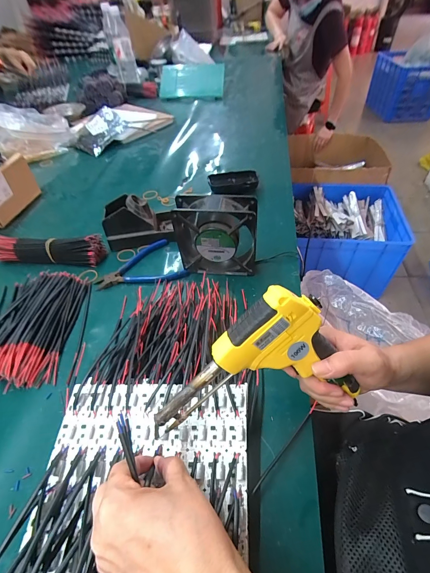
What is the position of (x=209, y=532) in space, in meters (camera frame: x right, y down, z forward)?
(-0.003, 0.156, 0.151)

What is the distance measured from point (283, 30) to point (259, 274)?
1895 millimetres

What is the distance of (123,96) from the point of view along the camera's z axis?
1228 millimetres

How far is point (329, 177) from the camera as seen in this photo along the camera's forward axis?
1646mm

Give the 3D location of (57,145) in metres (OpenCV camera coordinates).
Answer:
(-0.456, -0.395, 0.931)

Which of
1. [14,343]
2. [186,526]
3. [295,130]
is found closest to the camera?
[186,526]

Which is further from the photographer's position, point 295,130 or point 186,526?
point 295,130

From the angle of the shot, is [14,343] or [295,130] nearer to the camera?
[14,343]

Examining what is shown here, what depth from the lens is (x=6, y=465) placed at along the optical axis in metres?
0.289

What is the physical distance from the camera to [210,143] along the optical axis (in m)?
0.892

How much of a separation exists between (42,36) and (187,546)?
8.755 ft

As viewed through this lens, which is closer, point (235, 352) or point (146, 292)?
point (235, 352)

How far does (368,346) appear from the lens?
239 millimetres

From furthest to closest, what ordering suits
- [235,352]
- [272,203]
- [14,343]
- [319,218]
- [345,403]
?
[319,218], [272,203], [14,343], [345,403], [235,352]

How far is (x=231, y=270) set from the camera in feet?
1.568

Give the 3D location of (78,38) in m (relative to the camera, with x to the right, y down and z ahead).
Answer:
(-0.796, -1.436, 2.000)

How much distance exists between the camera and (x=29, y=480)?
0.276 m

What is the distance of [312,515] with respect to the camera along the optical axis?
0.228m

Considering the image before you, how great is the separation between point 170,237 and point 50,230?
0.930ft

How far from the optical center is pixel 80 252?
52.0cm

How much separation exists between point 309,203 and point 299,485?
62.41 inches

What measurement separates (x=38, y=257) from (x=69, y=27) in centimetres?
210.3

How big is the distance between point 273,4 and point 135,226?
1.931 m
